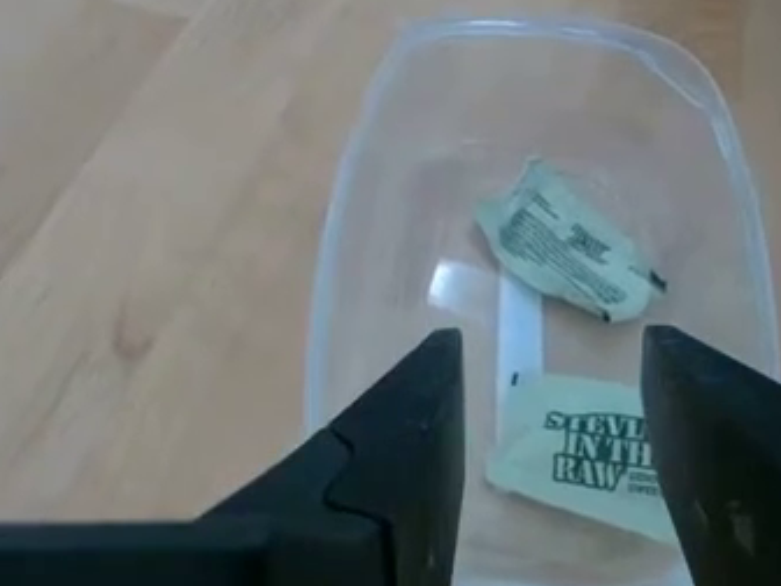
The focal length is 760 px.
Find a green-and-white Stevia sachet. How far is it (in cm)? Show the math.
Position in the image: (572, 456)
Edges: (577, 511), (619, 383)
Size in pixels = √((619 - 577)² + (511 - 383)²) = 135 px
True size ≈ 3.1 cm
Distance from the camera = focal length × true size / size in pixels = 760 × 3.1 / 135 = 17.5 cm
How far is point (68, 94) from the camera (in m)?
0.23
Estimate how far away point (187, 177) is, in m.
0.21
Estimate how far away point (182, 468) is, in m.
0.17
